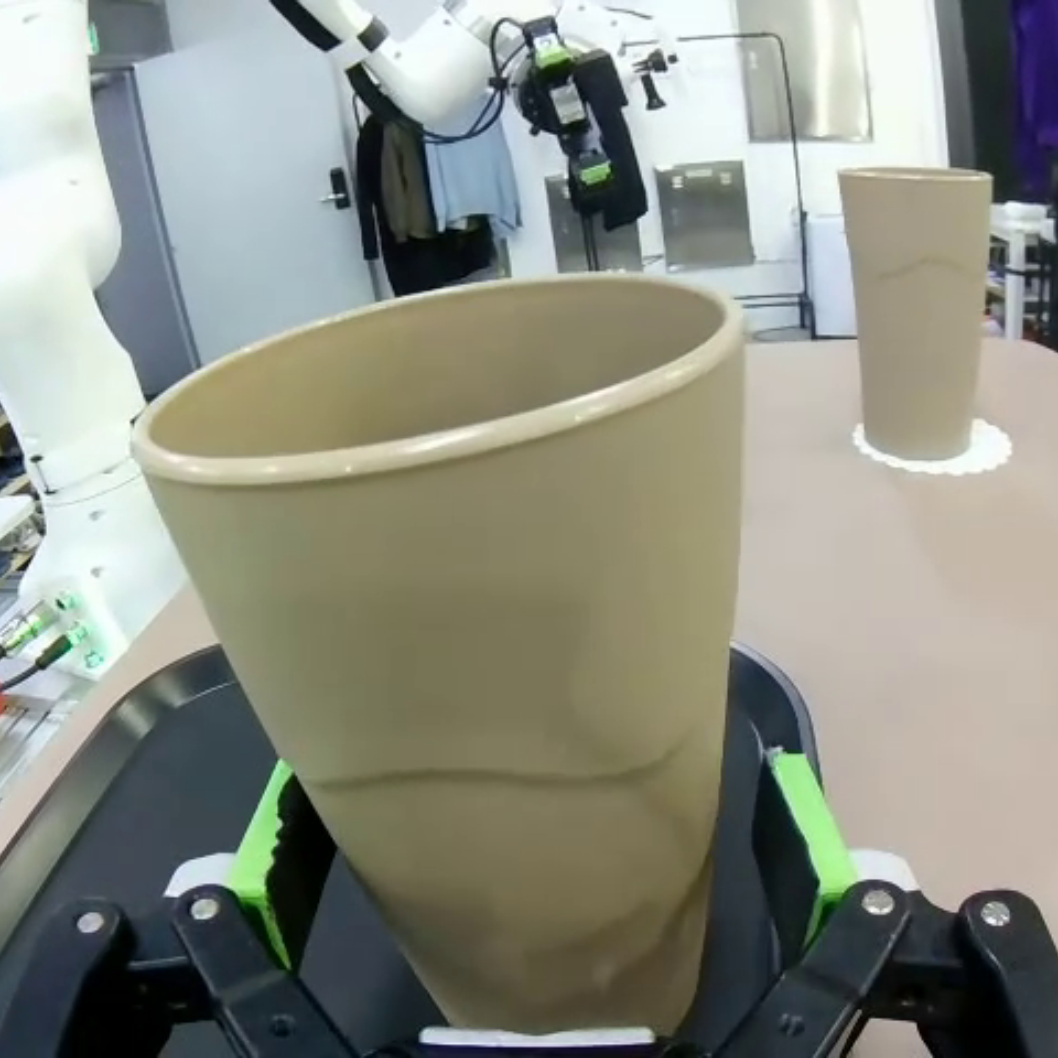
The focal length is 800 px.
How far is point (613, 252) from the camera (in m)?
3.529
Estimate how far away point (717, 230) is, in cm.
342.1
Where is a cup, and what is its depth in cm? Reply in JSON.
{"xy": [450, 508], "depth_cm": 7.6}
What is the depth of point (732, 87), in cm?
307.5
